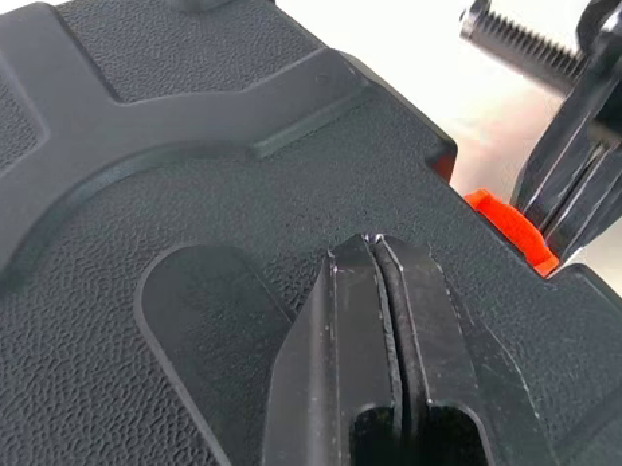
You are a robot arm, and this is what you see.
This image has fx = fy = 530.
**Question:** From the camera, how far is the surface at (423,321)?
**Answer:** 6.6 cm from the camera.

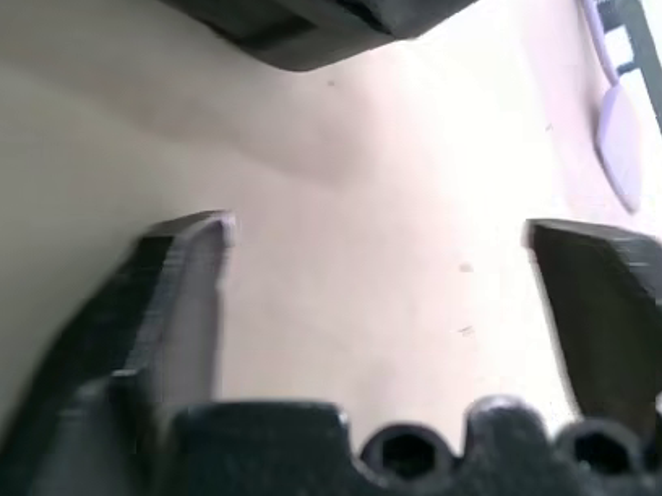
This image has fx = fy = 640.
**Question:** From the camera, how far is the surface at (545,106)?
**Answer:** 34.9 cm from the camera.

